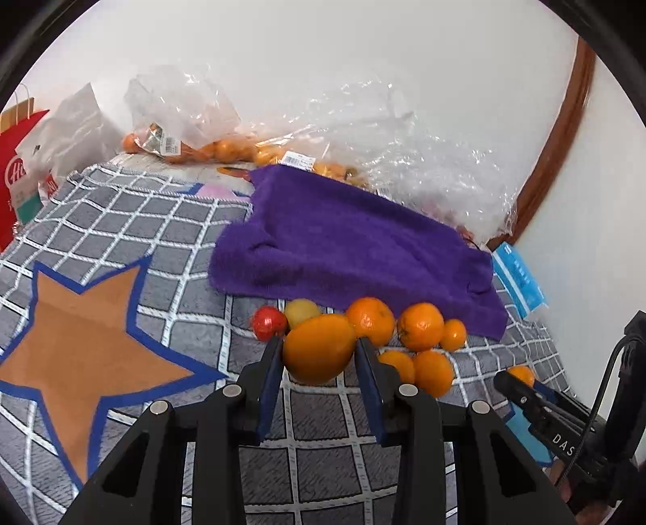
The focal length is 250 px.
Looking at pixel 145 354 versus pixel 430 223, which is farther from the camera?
pixel 430 223

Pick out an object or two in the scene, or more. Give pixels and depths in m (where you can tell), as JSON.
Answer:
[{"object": "small red fruit", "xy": [269, 323], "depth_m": 0.158}, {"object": "large orange", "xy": [318, 348], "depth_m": 0.105}, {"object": "orange star", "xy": [89, 347]}]

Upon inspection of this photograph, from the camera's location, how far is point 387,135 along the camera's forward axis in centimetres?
38.7

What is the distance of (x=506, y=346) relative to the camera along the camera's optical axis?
0.262 metres

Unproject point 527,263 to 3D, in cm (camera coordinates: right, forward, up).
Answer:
(61.0, 53.6, 5.0)

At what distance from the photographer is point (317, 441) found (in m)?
0.124

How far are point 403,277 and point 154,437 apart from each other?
11.12 inches

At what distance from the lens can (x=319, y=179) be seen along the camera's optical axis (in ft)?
1.097

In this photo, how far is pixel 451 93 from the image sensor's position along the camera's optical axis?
0.362 metres

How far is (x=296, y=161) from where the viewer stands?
36.9cm

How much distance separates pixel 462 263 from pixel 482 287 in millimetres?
55

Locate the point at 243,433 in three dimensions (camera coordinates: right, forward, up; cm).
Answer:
(-2.3, 6.2, -4.6)

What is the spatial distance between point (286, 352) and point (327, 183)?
28.9 cm

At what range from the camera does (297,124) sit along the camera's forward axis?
0.356 meters

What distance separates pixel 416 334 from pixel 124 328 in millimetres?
221

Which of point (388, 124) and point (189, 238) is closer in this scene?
point (189, 238)

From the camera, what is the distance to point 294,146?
374mm
